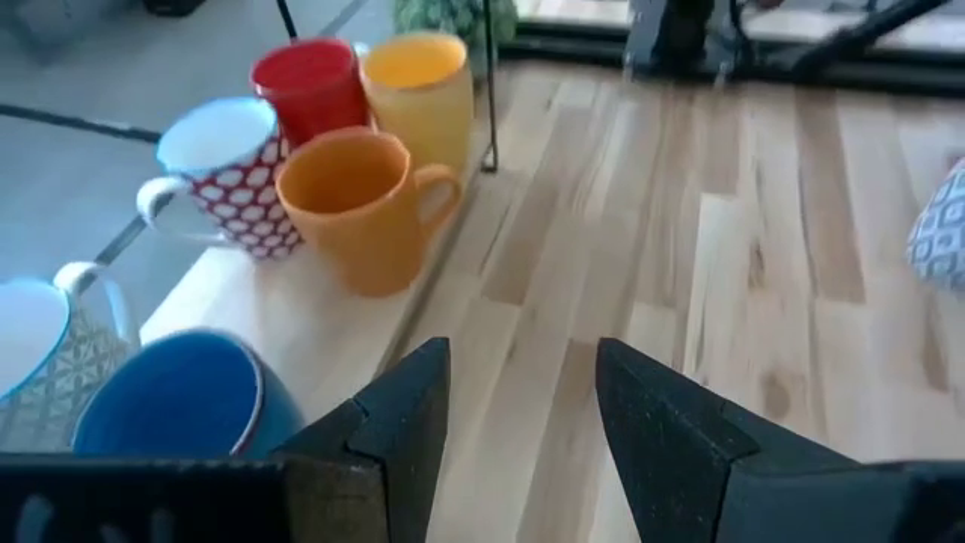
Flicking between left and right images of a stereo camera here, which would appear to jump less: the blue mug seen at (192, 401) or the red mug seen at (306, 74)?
The red mug

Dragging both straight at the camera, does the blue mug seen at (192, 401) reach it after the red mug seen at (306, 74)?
No

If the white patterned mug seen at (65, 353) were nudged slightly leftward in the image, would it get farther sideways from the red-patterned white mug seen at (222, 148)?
Yes

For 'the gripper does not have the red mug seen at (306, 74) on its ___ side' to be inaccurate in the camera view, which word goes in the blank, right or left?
Left

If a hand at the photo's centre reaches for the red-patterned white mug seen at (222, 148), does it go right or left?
Left

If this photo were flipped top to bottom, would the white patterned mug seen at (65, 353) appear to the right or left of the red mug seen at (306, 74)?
Left

